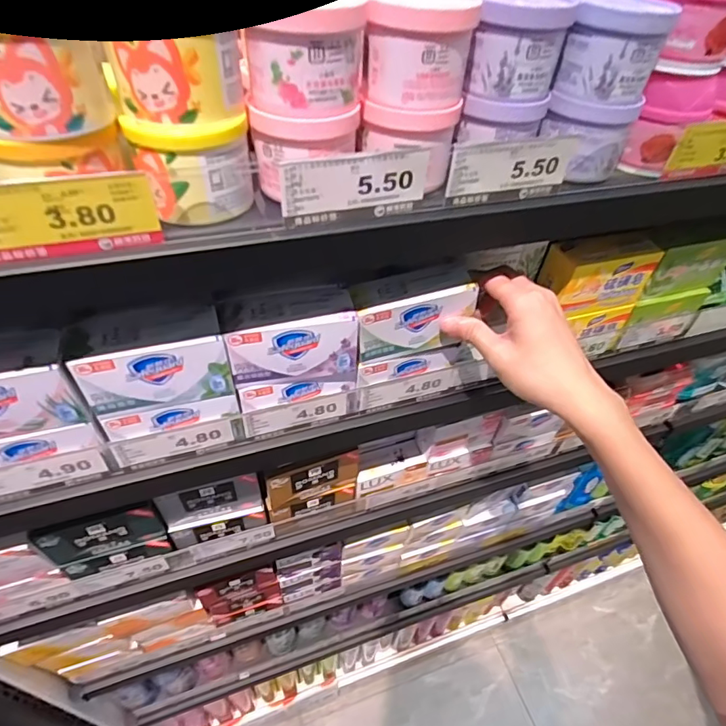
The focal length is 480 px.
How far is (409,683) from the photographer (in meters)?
1.338

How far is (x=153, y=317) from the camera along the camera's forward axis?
34.5cm

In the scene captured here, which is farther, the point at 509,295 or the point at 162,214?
the point at 509,295

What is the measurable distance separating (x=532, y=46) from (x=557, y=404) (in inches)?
8.95

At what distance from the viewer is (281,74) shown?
0.258 m

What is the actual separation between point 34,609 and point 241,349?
0.389 meters

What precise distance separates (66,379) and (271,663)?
86.7 cm

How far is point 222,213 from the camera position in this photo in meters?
0.287

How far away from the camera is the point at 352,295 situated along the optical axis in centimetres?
37.7

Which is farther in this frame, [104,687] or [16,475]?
[104,687]

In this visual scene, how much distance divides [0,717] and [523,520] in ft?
2.760

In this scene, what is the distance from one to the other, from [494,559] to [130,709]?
75.6 cm

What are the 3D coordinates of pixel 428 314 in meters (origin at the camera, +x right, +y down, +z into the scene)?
(0.052, -0.038, 0.383)

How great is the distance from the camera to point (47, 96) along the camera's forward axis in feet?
0.734

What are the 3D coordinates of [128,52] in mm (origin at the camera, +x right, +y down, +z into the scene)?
(-109, -144, 232)

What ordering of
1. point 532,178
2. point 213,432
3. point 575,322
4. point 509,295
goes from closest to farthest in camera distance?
point 532,178
point 509,295
point 213,432
point 575,322

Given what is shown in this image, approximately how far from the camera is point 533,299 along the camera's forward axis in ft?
1.163

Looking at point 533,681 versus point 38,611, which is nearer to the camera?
point 38,611

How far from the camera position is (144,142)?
257mm

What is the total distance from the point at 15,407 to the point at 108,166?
0.174 m

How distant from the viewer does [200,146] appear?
0.857 ft

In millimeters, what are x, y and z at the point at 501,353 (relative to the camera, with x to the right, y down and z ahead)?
(105, -7, 365)

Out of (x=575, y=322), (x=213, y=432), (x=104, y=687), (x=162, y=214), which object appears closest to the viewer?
(x=162, y=214)
